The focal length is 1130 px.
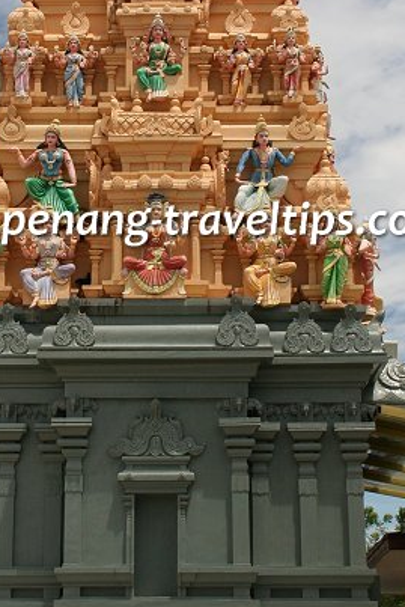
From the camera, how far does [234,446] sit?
50.1 feet

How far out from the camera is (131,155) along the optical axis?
1745 centimetres

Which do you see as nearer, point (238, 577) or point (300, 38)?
point (238, 577)

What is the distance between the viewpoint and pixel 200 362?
15302 millimetres

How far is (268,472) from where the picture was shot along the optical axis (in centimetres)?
1559

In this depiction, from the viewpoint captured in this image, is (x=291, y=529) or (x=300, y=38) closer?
(x=291, y=529)

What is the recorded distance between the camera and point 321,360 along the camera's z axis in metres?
15.6

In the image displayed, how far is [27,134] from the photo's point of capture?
18010 mm

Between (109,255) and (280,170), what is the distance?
305 cm

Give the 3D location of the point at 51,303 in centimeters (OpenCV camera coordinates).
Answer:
(-221, 0, 1654)

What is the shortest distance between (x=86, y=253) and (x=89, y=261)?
0.43ft

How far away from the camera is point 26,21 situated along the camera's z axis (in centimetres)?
1863

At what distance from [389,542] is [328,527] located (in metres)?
9.31

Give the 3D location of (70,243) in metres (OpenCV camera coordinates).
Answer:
(-2.02, -0.92, 17.14)

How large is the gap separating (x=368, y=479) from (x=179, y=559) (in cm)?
690

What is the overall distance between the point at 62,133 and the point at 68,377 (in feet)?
15.0

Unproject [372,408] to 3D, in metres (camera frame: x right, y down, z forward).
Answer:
(2.34, 1.44, 15.78)

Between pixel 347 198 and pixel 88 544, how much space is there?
658 cm

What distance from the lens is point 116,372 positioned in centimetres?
1540

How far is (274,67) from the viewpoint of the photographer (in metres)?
18.6
